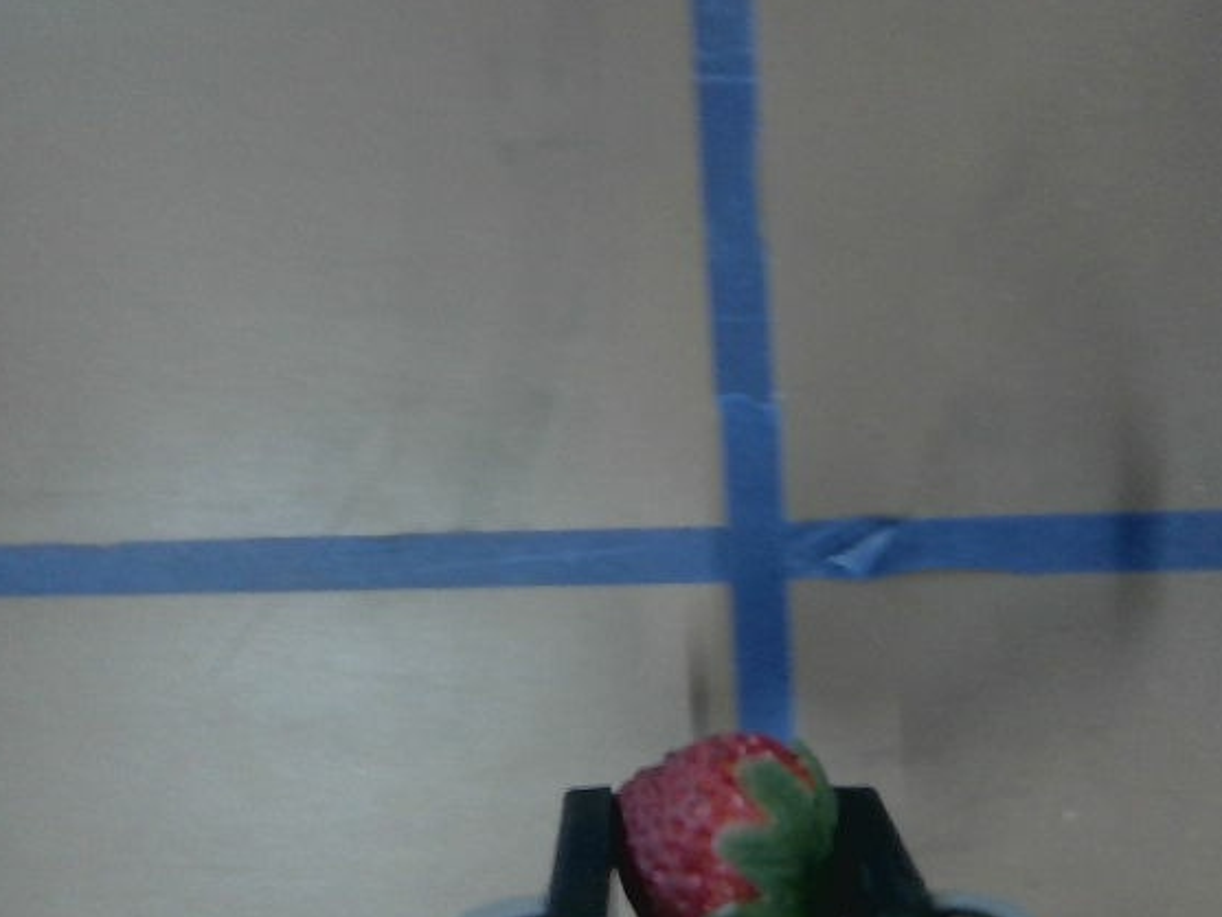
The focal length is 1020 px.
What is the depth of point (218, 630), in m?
0.19
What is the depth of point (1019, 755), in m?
0.17
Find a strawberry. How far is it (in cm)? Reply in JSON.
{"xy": [731, 821], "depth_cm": 12.9}
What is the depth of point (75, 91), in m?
0.17
